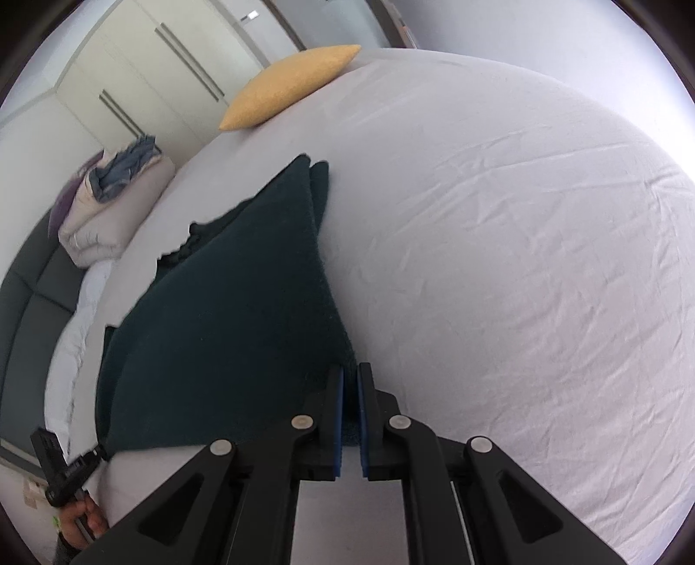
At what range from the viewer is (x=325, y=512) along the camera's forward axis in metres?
0.101

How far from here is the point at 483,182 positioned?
141mm

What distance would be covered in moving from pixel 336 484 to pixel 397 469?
58 millimetres

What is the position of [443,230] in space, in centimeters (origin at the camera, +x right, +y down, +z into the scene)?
(5.2, -4.1, 14.1)

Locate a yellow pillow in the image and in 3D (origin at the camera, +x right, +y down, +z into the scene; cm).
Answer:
[291,85], at (-15.1, -55.6, 50.8)

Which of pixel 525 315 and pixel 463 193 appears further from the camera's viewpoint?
pixel 463 193

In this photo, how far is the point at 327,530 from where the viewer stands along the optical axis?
96mm

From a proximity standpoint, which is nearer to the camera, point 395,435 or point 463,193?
point 395,435

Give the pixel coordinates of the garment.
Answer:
(226, 304)

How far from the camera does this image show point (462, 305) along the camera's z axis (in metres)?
0.117

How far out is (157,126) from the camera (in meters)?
1.546

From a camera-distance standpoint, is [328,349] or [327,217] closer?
[328,349]

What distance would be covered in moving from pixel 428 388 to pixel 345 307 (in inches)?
2.56

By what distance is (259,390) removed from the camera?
162mm

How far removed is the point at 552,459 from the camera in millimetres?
69

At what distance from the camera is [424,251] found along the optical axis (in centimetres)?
14.1

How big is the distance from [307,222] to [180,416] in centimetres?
19.8

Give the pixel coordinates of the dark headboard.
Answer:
(26, 304)

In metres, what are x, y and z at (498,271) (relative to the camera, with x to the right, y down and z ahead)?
(0.071, -0.015, 0.114)

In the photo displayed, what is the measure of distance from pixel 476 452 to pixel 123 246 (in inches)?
57.72
